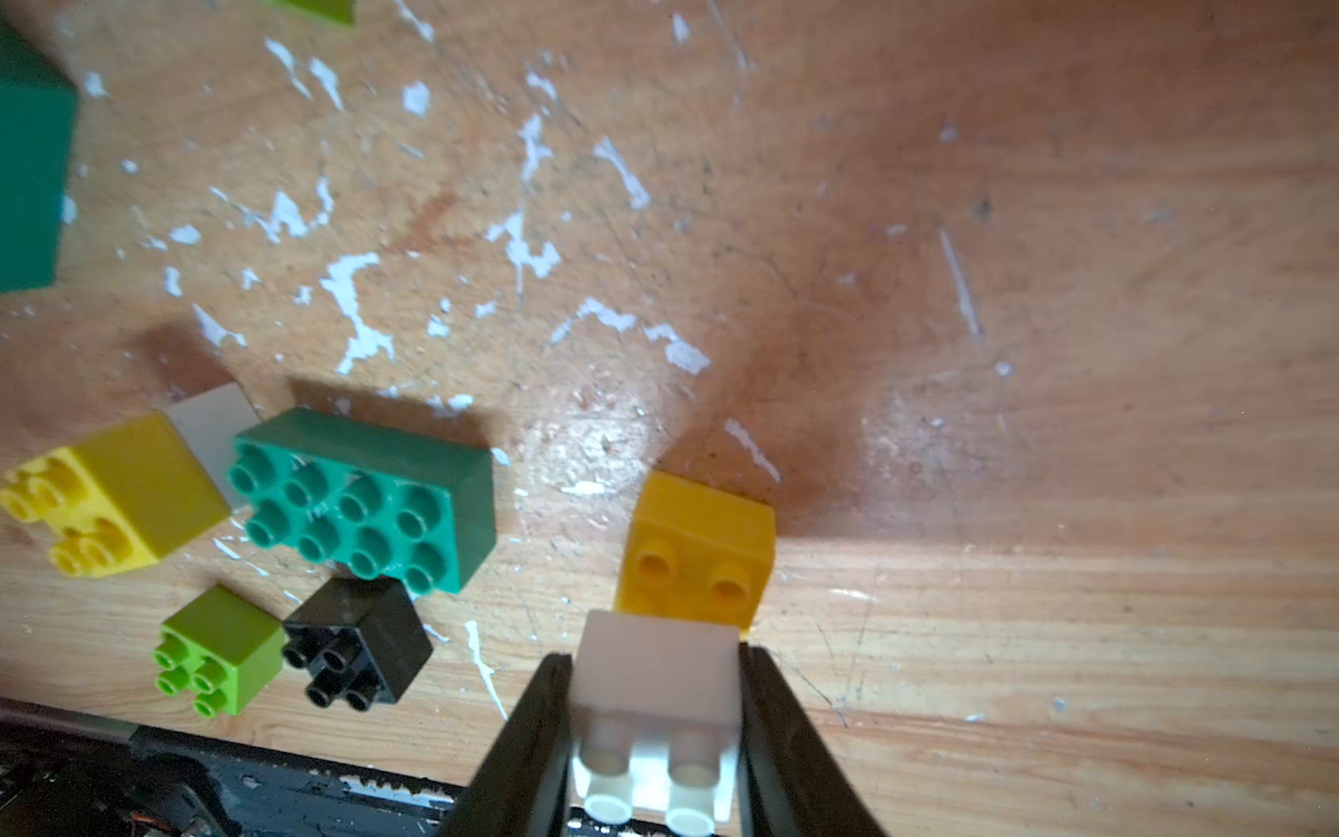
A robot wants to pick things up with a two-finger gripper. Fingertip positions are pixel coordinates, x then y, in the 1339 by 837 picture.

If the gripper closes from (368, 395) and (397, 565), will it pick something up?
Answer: Yes

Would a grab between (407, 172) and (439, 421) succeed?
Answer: No

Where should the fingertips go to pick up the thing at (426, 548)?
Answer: [[355, 355], [403, 591]]

